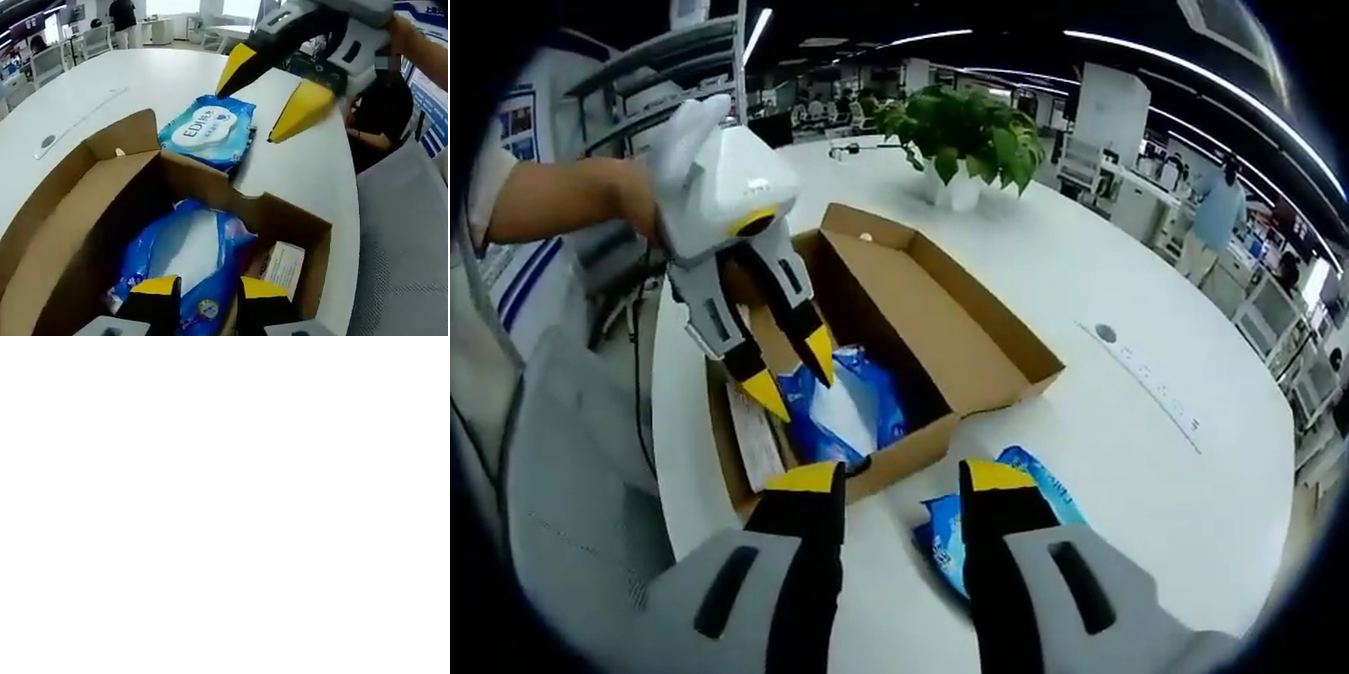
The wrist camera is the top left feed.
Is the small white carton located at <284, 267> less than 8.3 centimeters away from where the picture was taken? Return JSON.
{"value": false}
